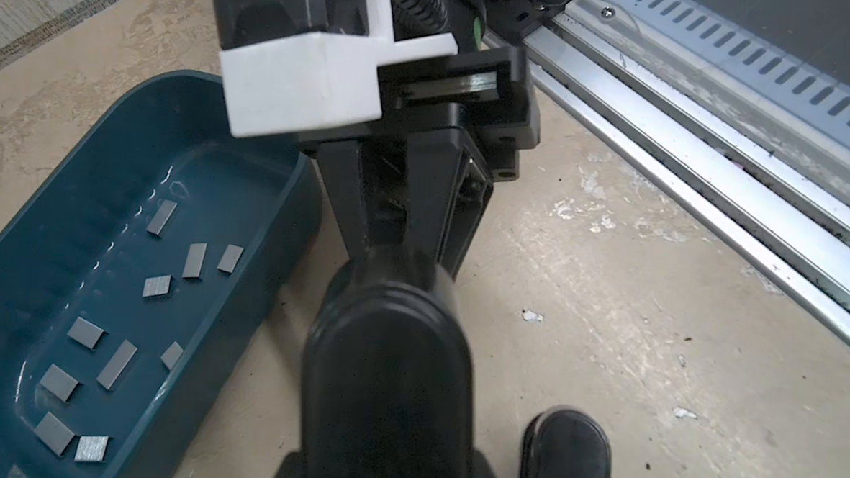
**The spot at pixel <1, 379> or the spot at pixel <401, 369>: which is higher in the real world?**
the spot at pixel <401, 369>

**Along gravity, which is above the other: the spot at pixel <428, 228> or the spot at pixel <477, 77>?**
the spot at pixel <477, 77>

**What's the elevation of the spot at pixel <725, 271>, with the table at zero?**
0.0 cm

